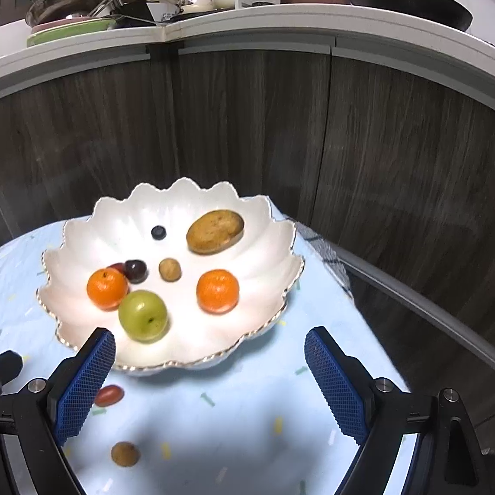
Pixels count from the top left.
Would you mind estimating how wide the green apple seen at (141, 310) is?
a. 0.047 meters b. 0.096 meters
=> a
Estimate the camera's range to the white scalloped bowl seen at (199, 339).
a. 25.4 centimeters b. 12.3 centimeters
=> a
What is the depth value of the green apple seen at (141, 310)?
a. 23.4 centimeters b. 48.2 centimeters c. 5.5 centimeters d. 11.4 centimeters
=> a
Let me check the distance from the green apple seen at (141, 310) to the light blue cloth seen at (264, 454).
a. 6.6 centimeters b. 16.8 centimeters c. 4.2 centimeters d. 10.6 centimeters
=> b
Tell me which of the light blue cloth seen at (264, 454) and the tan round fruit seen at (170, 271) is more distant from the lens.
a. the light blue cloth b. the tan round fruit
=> b
